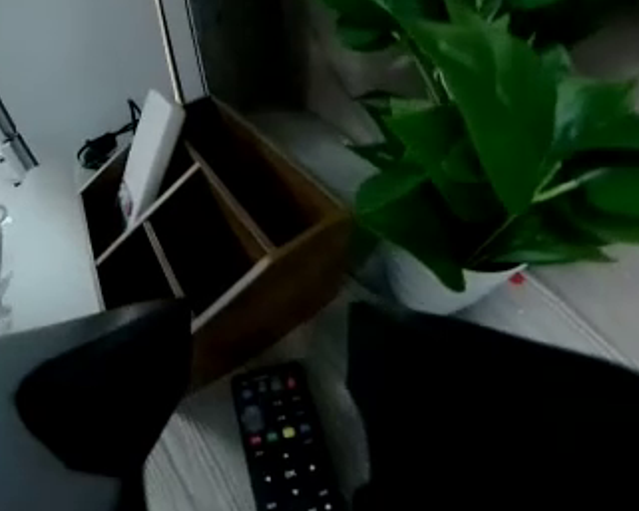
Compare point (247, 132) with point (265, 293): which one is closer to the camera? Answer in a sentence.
Point (265, 293) sits closer.
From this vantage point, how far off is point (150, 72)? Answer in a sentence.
That's 56.6cm.
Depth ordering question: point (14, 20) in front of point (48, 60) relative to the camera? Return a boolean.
True
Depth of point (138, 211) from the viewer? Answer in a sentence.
It's roughly 22.9cm from the lens.
